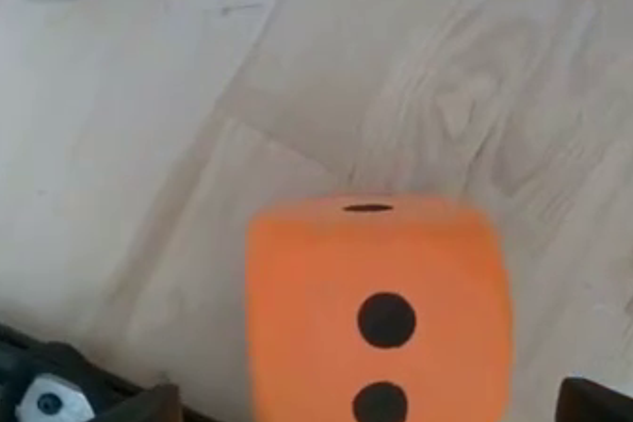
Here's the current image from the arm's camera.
The gripper needs to line up with the orange die at x=377, y=294; what side-to-side move does that take? (Unit: m) A rough figure will do.
0.01 meters right

i need the depth for the orange die at x=377, y=294
(Unit: m) A rough figure will do.
0.17 meters

